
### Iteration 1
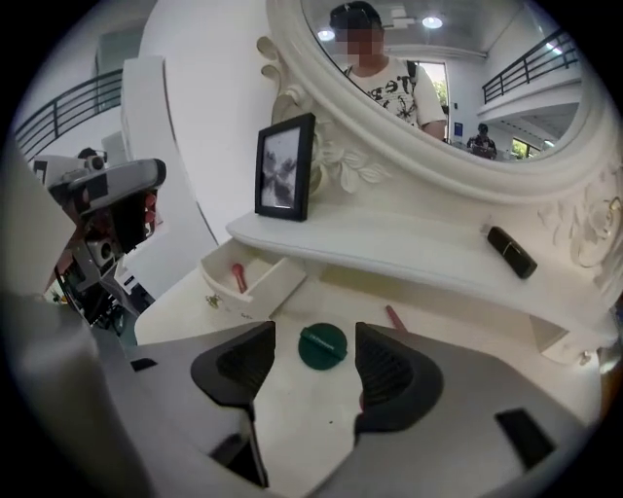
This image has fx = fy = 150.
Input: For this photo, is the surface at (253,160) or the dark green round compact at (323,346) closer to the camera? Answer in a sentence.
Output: For the surface at (253,160) versus the dark green round compact at (323,346), closer to the camera is the dark green round compact at (323,346).

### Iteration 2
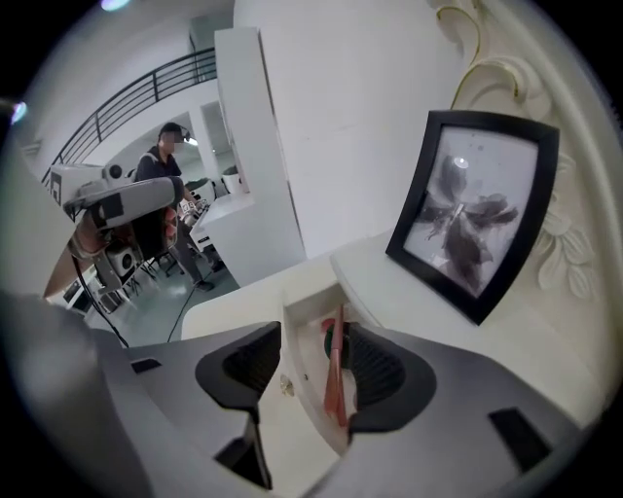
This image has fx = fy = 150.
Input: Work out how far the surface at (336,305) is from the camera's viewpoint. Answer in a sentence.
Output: The distance from the camera to the surface at (336,305) is 7 inches.
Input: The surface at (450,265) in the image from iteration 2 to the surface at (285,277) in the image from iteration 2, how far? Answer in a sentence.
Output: The distance from the surface at (450,265) in the image from iteration 2 to the surface at (285,277) in the image from iteration 2 is 10 inches.
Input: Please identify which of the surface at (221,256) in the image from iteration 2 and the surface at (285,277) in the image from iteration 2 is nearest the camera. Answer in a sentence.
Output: Of the surface at (221,256) in the image from iteration 2 and the surface at (285,277) in the image from iteration 2, nearest the camera position is the surface at (285,277) in the image from iteration 2.
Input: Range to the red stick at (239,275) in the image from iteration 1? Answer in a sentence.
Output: The picture puts the red stick at (239,275) in the image from iteration 1 at a depth of 9 inches.
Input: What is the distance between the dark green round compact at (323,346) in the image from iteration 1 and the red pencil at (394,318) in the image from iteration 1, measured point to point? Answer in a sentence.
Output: Measured point to point, the dark green round compact at (323,346) in the image from iteration 1 and the red pencil at (394,318) in the image from iteration 1 are 4 inches apart.
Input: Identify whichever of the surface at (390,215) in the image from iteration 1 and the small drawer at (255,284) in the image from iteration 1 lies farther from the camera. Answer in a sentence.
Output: Looking at the surface at (390,215) in the image from iteration 1 and the small drawer at (255,284) in the image from iteration 1, the one further back is the surface at (390,215) in the image from iteration 1.
